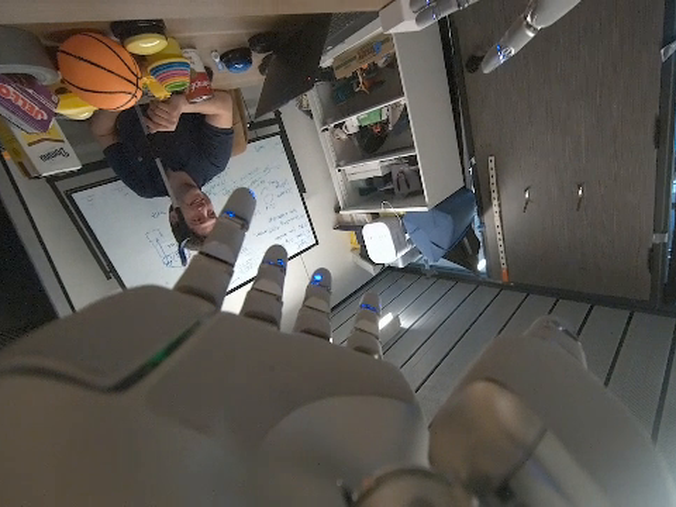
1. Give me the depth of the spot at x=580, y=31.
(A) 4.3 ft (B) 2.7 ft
A
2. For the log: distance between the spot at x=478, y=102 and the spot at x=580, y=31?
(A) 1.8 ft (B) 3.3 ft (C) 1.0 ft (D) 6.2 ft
A
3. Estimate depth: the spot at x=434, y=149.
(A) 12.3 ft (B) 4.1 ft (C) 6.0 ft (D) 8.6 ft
C
